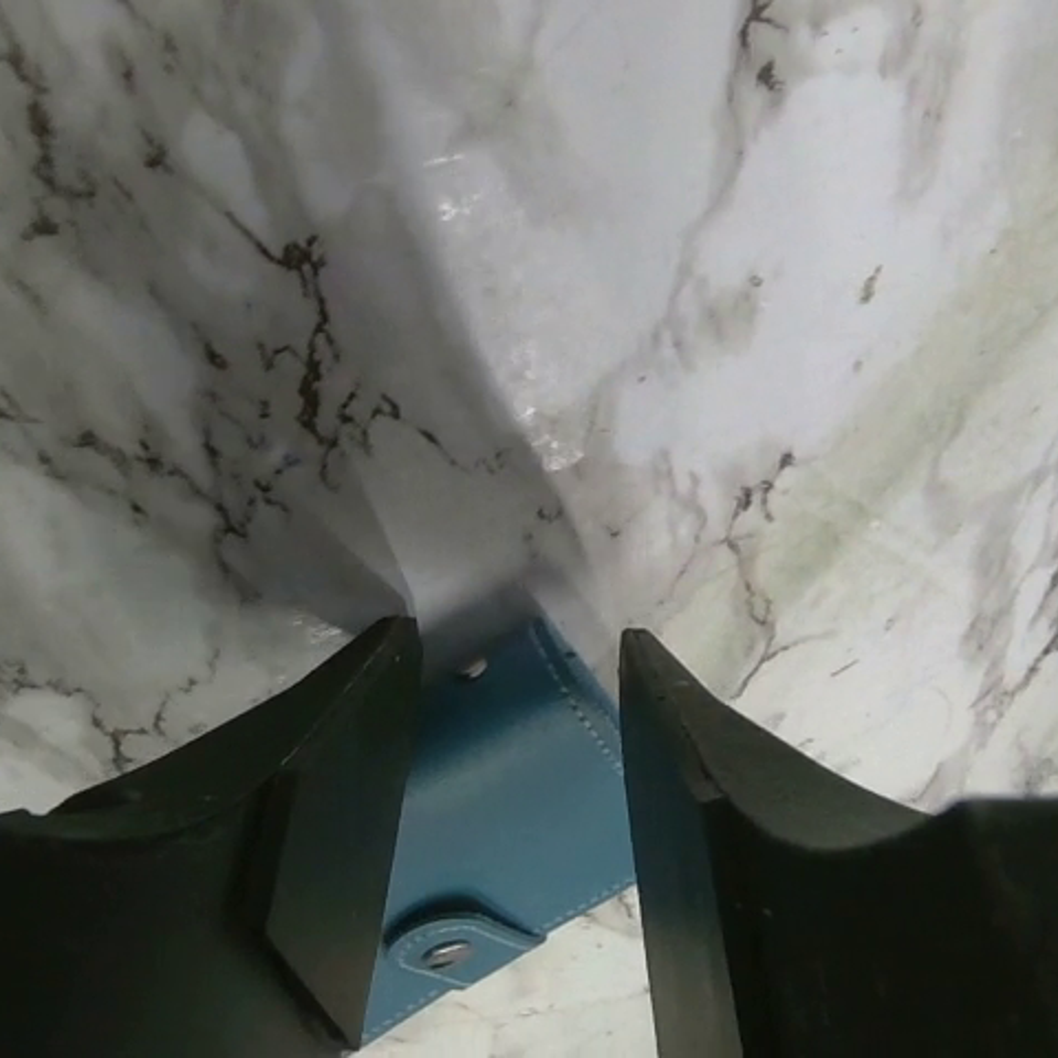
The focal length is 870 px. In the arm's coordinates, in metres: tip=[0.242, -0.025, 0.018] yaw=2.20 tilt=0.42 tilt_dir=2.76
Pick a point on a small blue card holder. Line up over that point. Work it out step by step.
Small blue card holder: at (512, 832)
Spot straight below the gripper: (492, 614)
Error right in the image ≈ -0.005 m (measured in the arm's xy plane; from this camera angle, the point appears right of the landing spot)
Error up in the image ≈ -0.034 m
Image right, in the arm's axes = (cos(yaw), sin(yaw)) = (cos(2.20), sin(2.20)) = (-0.589, 0.808)
Image up, in the arm's axes = (-sin(yaw), cos(yaw)) = (-0.808, -0.589)
Move = error right · image right + error up · image up = -0.005 · (-0.589, 0.808) + (-0.034) · (-0.808, -0.589) = (0.030, 0.016) m
New position = tip + move = (0.242, -0.025) + (0.030, 0.016) = (0.272, -0.009) m
Distance to move = √(0.030² + 0.016²) = 0.034 m
Lined up before the move (within 0.02 m)? 0.034 ≥ 0.02, so no
